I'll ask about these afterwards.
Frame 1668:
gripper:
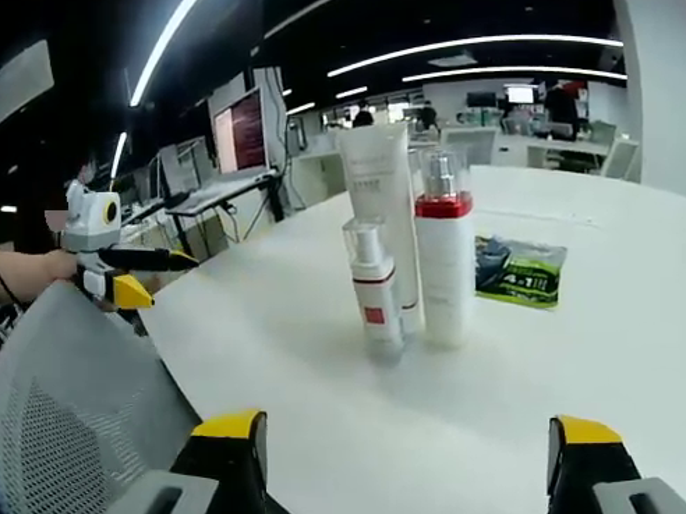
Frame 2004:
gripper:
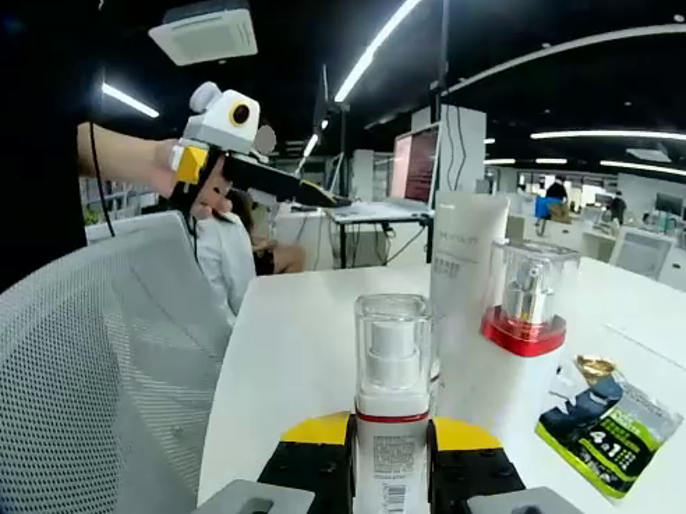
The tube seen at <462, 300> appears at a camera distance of 15.6 cm.
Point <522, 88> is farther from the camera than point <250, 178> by 287.4 cm.
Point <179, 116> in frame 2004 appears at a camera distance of 428.4 cm.
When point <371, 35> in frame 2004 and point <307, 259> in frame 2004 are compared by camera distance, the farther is point <371, 35> in frame 2004.
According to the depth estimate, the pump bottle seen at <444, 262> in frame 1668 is 20.1 cm from the camera.
